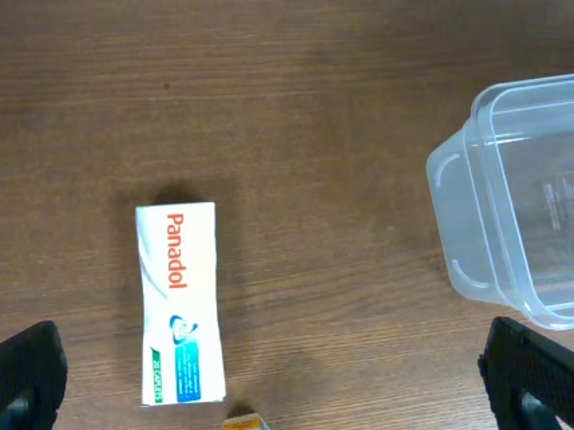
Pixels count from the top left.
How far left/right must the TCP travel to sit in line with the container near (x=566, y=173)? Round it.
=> 9 inches right.
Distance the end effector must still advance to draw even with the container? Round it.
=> Close to 9 inches.
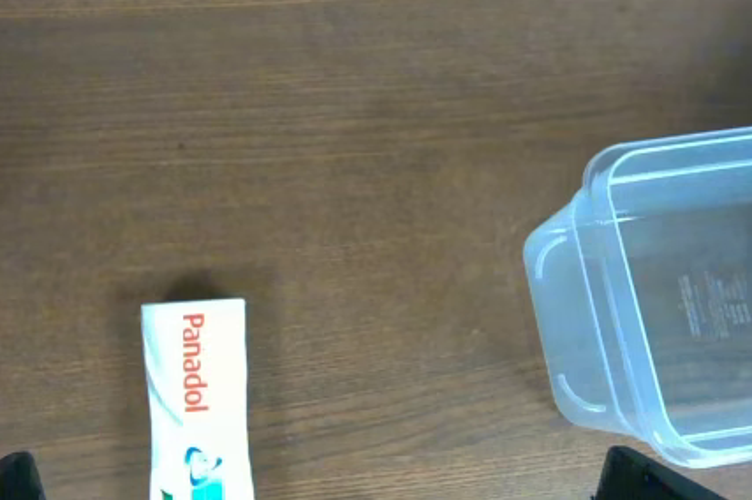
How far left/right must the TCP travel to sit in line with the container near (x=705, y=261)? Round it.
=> 9 inches right.
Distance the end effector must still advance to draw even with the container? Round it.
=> Close to 9 inches.
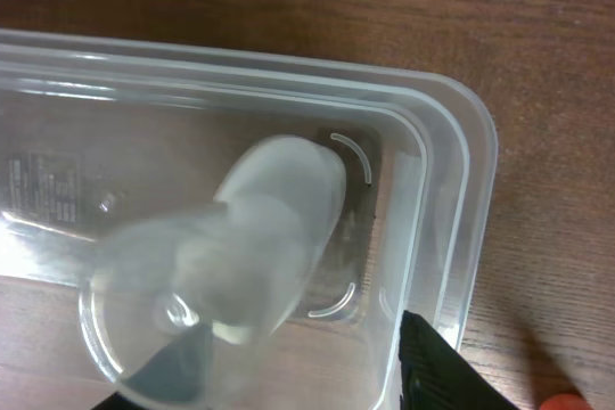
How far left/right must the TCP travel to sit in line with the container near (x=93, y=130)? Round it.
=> 4 inches left.
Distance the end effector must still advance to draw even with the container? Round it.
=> Close to 5 inches.
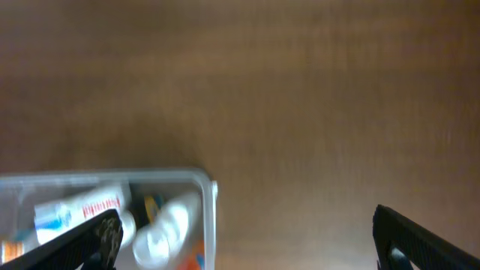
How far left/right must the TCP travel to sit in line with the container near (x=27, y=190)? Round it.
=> 12 inches left.
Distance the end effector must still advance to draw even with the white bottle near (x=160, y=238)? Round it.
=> Close to 3 inches.
